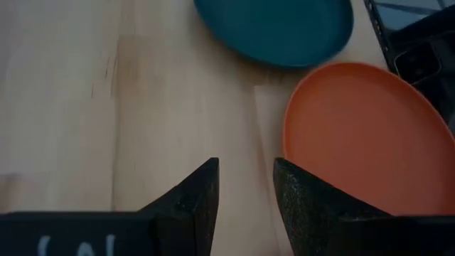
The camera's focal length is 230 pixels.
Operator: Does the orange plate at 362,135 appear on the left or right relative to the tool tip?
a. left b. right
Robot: b
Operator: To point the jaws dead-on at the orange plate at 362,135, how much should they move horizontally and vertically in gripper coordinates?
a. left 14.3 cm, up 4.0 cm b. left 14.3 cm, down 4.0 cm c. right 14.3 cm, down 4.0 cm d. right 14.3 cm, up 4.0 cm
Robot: c
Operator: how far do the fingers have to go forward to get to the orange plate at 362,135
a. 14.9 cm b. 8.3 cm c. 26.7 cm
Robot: a
